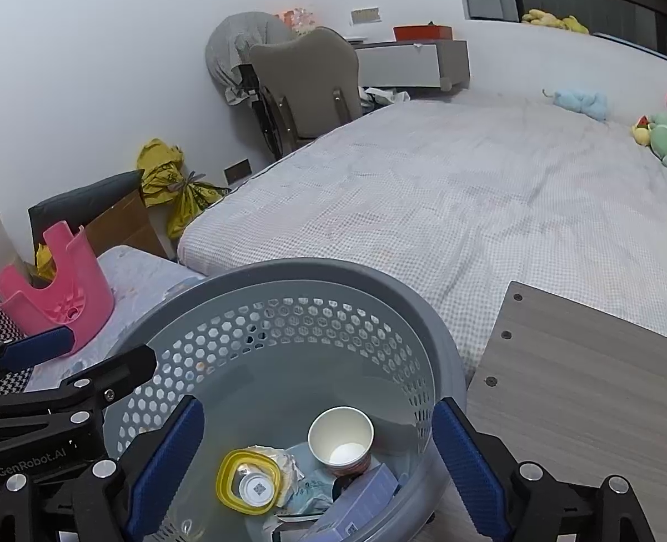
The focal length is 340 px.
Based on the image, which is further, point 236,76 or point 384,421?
point 236,76

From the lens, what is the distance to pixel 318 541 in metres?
0.19

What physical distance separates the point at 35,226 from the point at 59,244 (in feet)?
0.74

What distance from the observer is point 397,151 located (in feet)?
2.58

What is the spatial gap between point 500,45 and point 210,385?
1728 millimetres

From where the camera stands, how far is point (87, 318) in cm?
54.4

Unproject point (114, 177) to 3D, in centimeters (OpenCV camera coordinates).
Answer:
(-70.2, -32.6, 91.3)

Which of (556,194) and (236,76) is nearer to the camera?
(556,194)

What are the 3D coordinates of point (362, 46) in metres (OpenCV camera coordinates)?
(0.132, -0.955, 1.212)

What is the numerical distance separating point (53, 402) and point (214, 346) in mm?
228

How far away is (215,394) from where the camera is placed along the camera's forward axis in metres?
0.32

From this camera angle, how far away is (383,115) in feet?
3.59

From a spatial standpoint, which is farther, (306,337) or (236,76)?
(236,76)

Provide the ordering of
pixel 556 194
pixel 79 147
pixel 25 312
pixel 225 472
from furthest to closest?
pixel 79 147, pixel 556 194, pixel 25 312, pixel 225 472

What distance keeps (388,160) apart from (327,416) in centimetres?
59.0

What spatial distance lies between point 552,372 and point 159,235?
1.52 m

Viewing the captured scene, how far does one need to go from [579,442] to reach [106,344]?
2.325 feet

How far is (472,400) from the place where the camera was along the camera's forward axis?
0.605 ft

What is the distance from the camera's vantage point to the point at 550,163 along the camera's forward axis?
0.66 meters

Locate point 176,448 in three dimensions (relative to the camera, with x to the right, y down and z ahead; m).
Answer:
(-0.046, 0.051, 0.082)

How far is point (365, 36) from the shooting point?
1.50m

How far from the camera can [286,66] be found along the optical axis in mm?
1163

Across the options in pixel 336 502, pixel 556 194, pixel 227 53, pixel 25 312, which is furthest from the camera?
pixel 227 53
